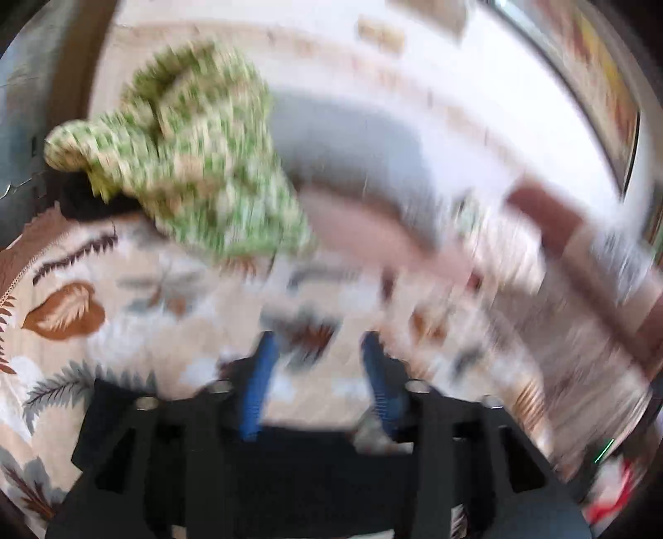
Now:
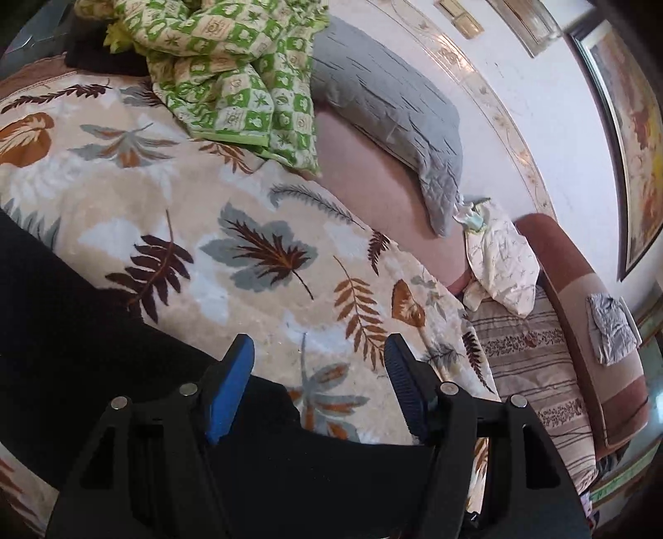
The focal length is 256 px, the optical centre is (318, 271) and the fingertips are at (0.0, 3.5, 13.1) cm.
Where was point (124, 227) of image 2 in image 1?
[205, 363]
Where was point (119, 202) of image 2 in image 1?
[194, 348]
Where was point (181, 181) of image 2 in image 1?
[223, 309]
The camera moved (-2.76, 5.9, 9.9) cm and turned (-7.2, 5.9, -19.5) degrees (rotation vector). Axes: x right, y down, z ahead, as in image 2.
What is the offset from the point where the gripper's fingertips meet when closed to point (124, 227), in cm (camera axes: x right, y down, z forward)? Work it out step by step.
In image 1: (205, 363)
Lens distortion: too large to triangulate
Depth by eye: about 16.7 cm
Right of the camera: about -16.3 cm
Down from the camera: about -3.6 cm
From the fingertips = (right, down, depth) - fingertips = (-16.3, -3.6, 16.7) - (0.0, 3.5, 13.1) = (-16.3, -7.1, 3.6) cm
If I closed now, would that point be between the fingertips? no
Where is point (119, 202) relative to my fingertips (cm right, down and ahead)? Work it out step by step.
In image 1: (194, 348)
Lens distortion: too large to triangulate
Depth by eye: about 16.0 cm
Right of the camera: about -16.6 cm
Down from the camera: about -5.7 cm
From the fingertips = (right, down, depth) - fingertips = (-16.6, -5.7, 16.0) - (0.0, 3.5, 13.1) = (-16.6, -9.2, 2.9) cm
If I closed now, would that point be between the fingertips? no
